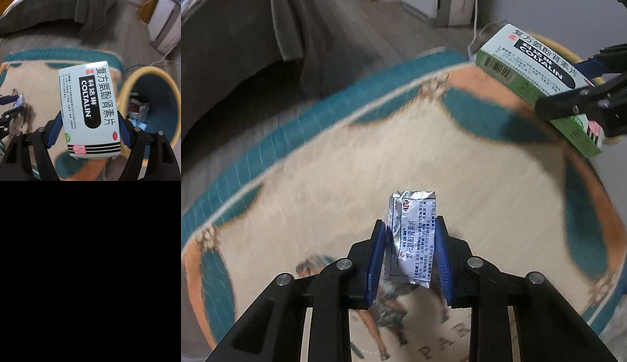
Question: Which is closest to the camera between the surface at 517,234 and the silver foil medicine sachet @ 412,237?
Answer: The silver foil medicine sachet @ 412,237.

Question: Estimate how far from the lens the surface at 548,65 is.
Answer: 12.8 cm.

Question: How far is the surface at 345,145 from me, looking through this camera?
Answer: 19.3 cm.

